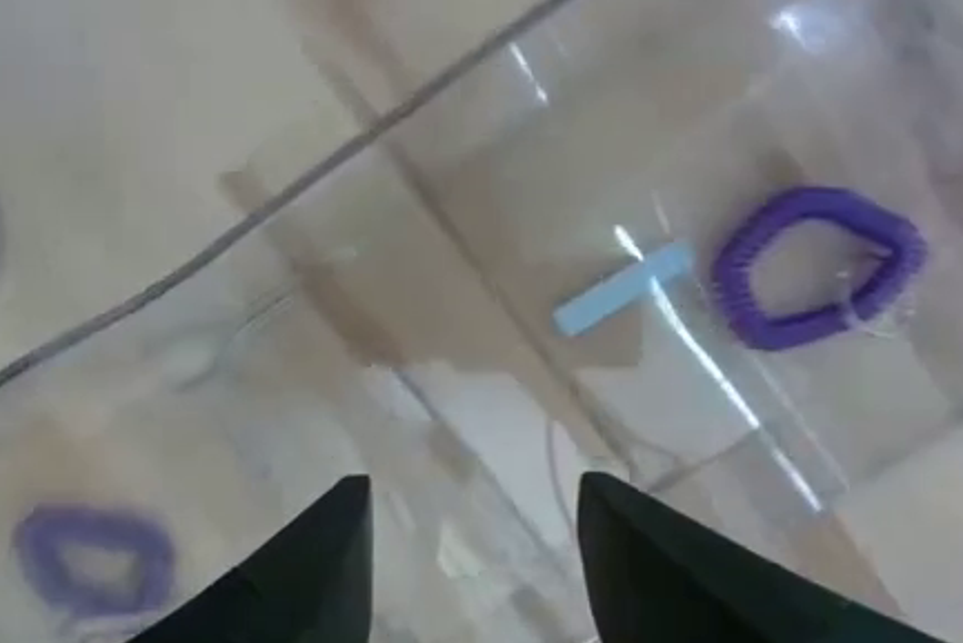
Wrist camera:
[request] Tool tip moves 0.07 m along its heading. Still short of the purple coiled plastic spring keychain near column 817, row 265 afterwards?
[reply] Yes
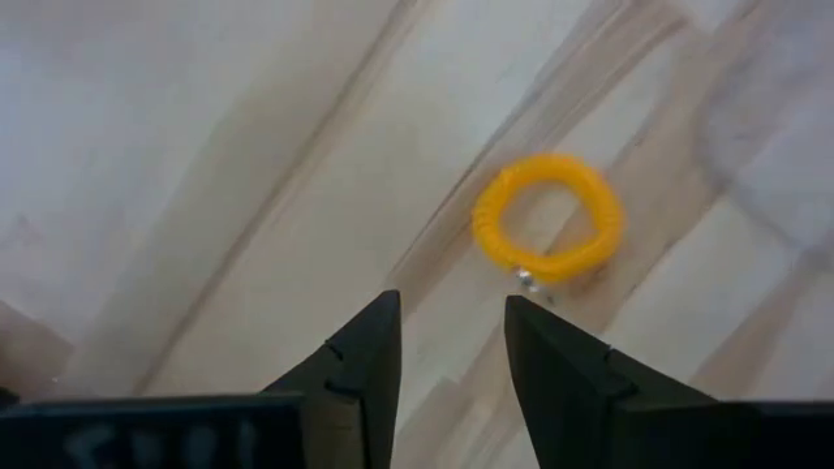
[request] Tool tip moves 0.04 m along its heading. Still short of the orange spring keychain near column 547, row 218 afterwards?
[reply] Yes
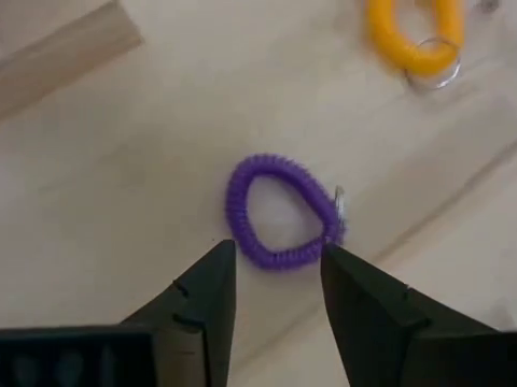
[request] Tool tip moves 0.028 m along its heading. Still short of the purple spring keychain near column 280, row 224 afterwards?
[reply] Yes
